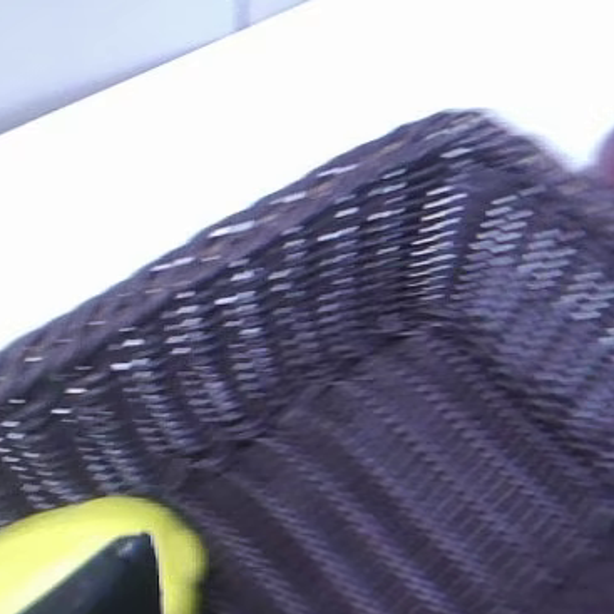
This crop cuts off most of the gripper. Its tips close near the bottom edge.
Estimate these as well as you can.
I want to know how far the basket at pixel (507,385) is from the camera. [centimetres] Round it. 38 cm.
Right or left: which way to slide the gripper toward the basket at pixel (507,385)? Right.
